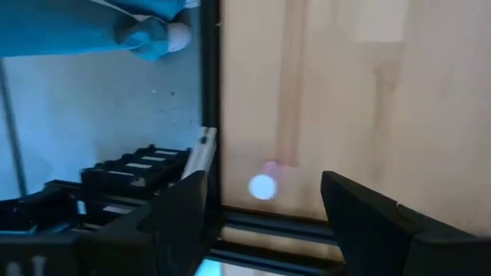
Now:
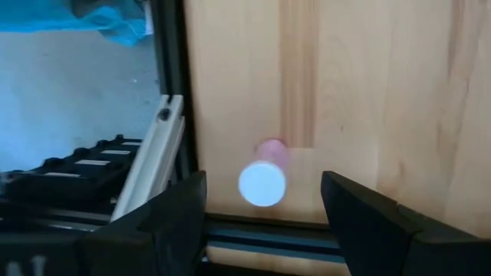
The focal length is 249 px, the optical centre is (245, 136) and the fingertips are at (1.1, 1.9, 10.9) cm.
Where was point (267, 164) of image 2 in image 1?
[266, 176]
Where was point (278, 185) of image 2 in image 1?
[273, 190]
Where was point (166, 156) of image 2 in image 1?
[205, 167]
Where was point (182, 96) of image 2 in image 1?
[216, 128]
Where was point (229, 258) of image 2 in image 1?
[237, 238]
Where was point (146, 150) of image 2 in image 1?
[193, 162]
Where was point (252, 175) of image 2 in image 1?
[257, 183]
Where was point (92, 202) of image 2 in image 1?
[144, 193]
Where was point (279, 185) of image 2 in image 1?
[273, 190]
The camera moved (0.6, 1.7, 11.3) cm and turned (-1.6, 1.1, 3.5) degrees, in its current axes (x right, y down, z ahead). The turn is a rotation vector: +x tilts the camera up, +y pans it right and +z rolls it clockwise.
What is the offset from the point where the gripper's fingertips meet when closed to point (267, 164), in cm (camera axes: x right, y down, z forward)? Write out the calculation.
Same point in image 1: (266, 176)
Lens distortion: small
Without the rotation = (266, 176) rotated by (1.6, -1.1, -3.5) degrees = (263, 168)
Shift in x = 263 - 267 = -4 px, too small to triangulate
Depth by eye ≈ 13.4 cm
Right of the camera = (x - centre x) × depth / focal length = (267 - 245) × 13.4 / 249 = 1.2 cm
Down from the camera = (y - centre y) × depth / focal length = (164 - 136) × 13.4 / 249 = 1.5 cm
From the fingertips = (right, down, depth) - fingertips = (1.2, 1.5, 13.4) - (1.1, 1.9, 10.9) = (0.1, -0.4, 2.5) cm
Between the fingers? no
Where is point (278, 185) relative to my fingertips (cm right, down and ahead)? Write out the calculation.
Same point in image 1: (273, 190)
Lens distortion: small
Without the rotation = (273, 190) rotated by (1.6, -1.1, -3.5) degrees = (271, 181)
Shift in x = 271 - 278 = -7 px, too small to triangulate
Depth by eye ≈ 13.4 cm
Right of the camera = (x - centre x) × depth / focal length = (278 - 245) × 13.4 / 249 = 1.8 cm
Down from the camera = (y - centre y) × depth / focal length = (185 - 136) × 13.4 / 249 = 2.6 cm
From the fingertips = (right, down, depth) - fingertips = (1.8, 2.6, 13.4) - (1.1, 1.9, 10.9) = (0.7, 0.7, 2.5) cm
Between the fingers? no
